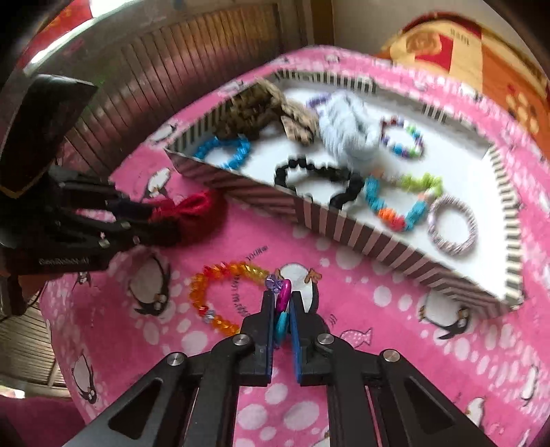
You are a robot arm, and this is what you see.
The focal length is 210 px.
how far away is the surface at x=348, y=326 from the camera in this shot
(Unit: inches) 4.8
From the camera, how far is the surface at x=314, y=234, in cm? 15.3
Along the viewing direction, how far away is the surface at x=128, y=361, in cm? 12.2
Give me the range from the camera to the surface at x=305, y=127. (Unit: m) 0.183
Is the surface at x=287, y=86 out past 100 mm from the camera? Yes
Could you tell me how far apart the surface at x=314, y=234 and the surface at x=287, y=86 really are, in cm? 26.3
